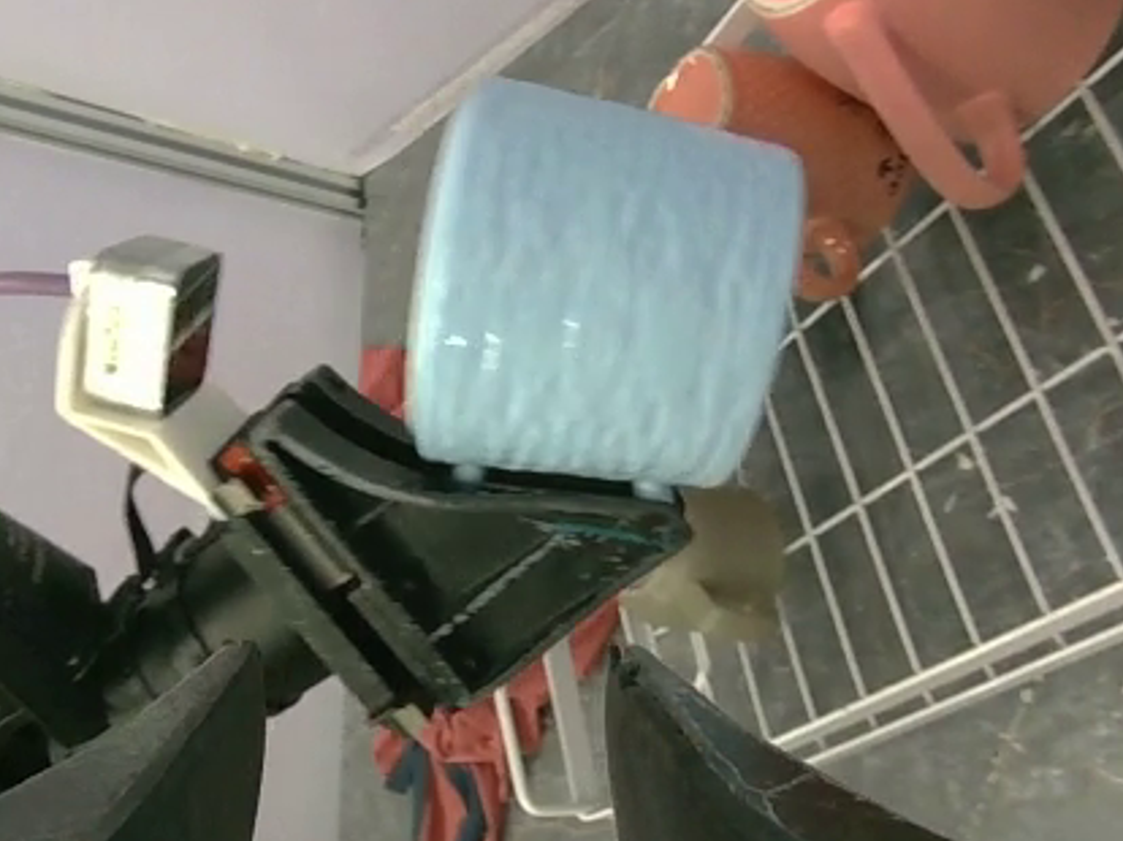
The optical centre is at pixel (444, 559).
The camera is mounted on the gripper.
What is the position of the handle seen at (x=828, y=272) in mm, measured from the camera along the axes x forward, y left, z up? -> (399, -145, 109)
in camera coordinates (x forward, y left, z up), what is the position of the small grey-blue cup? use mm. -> (235, -37, 70)
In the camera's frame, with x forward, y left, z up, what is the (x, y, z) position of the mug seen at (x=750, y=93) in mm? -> (365, -106, 161)
